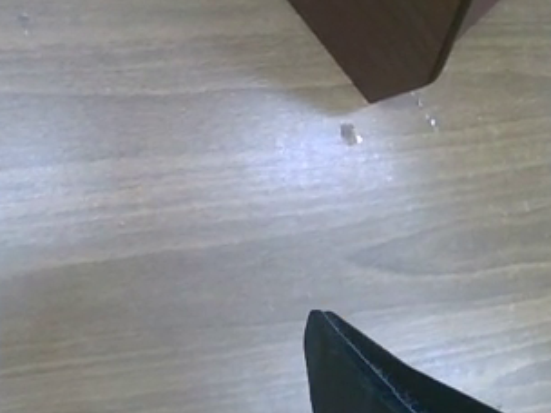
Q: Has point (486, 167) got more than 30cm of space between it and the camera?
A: yes
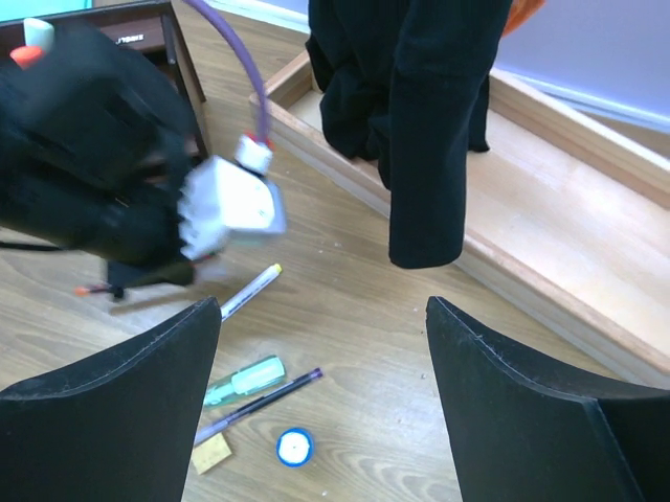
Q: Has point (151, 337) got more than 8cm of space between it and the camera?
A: yes
